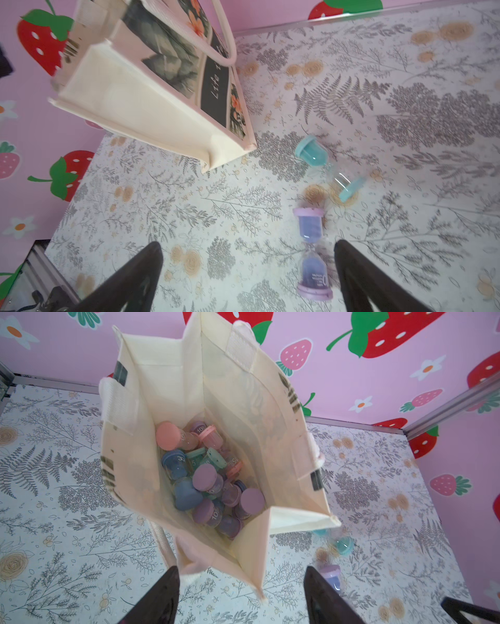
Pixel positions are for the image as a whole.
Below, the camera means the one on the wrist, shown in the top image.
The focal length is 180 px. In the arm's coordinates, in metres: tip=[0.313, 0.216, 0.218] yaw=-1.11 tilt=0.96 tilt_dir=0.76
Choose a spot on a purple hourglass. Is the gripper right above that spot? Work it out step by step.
Purple hourglass: at (312, 254)
Where the gripper would land: (298, 245)
Offset right in the picture ≈ 0.021 m
Offset up in the picture ≈ -0.009 m
Picture right, in the arm's axes = (cos(yaw), sin(yaw)) = (cos(-1.11), sin(-1.11)) = (0.445, -0.896)
Picture up, in the arm's axes = (-sin(yaw), cos(yaw)) = (0.896, 0.445)
Move = offset right × picture right + offset up × picture up = 0.021 × (0.445, -0.896) + (-0.009) × (0.896, 0.445) = (0.001, -0.023) m
New position = tip + move = (0.313, 0.216) + (0.001, -0.023) = (0.314, 0.193) m
Length of the move = √(0.001² + (-0.023)²) = 0.023 m
Lined up (within 0.02 m)? 0.023 ≥ 0.02, so no
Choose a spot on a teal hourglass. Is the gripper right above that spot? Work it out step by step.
Teal hourglass: at (313, 152)
Where the gripper would land: (298, 245)
Offset right in the picture ≈ 0.041 m
Offset up in the picture ≈ 0.124 m
Picture right, in the arm's axes = (cos(yaw), sin(yaw)) = (cos(-1.11), sin(-1.11)) = (0.445, -0.896)
Picture up, in the arm's axes = (-sin(yaw), cos(yaw)) = (0.896, 0.445)
Move = offset right × picture right + offset up × picture up = 0.041 × (0.445, -0.896) + 0.124 × (0.896, 0.445) = (0.129, 0.018) m
New position = tip + move = (0.313, 0.216) + (0.129, 0.018) = (0.442, 0.234) m
Length of the move = √(0.129² + 0.018²) = 0.130 m
Lined up (within 0.02 m)? 0.130 ≥ 0.02, so no
